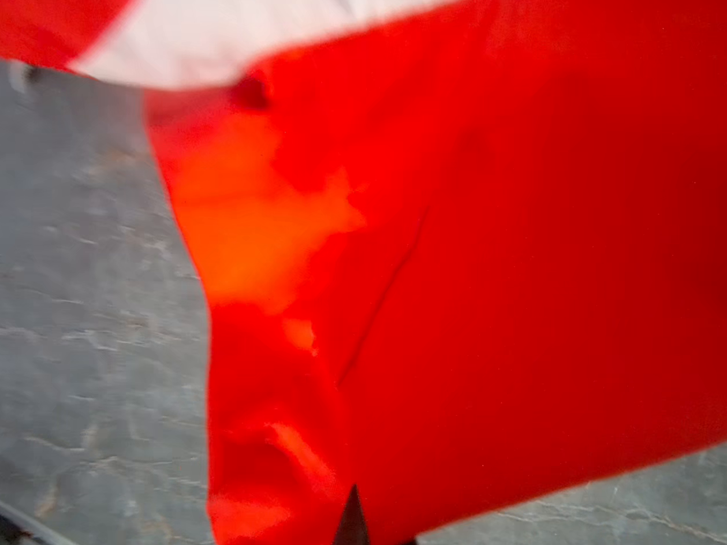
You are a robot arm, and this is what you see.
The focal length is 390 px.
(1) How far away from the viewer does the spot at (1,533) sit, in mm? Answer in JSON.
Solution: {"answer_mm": 290}
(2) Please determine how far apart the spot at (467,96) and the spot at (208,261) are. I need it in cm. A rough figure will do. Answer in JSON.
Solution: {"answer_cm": 12}
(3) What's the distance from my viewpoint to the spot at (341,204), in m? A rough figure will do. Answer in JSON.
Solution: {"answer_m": 0.15}
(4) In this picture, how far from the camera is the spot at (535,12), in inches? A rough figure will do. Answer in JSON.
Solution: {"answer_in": 4}
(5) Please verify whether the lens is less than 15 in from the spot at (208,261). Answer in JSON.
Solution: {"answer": true}
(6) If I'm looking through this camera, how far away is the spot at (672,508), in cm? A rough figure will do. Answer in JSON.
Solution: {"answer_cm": 14}
